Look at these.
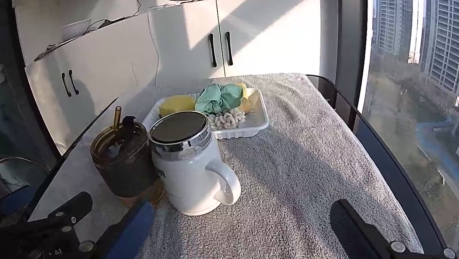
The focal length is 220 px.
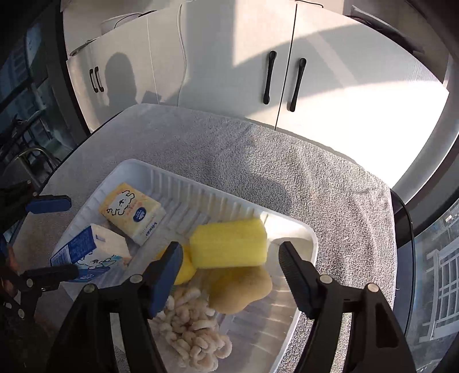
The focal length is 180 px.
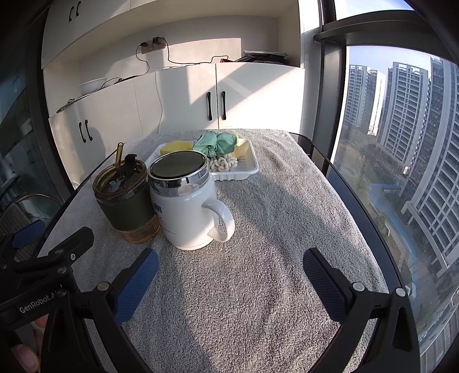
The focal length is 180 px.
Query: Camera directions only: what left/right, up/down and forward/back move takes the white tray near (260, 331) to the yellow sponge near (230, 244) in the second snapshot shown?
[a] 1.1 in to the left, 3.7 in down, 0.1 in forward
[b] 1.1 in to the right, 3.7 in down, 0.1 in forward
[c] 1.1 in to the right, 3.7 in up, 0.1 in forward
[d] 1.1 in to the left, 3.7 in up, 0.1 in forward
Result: [d]
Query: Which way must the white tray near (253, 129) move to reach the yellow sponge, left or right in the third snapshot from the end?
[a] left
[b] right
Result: [a]
